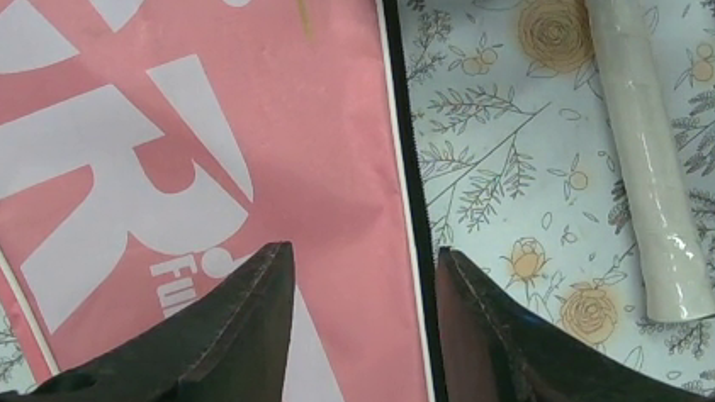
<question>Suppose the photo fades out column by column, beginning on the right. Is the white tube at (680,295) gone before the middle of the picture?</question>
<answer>yes</answer>
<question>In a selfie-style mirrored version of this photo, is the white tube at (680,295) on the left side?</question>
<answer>yes</answer>
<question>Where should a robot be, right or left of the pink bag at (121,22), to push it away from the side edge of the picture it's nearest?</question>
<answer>left</answer>
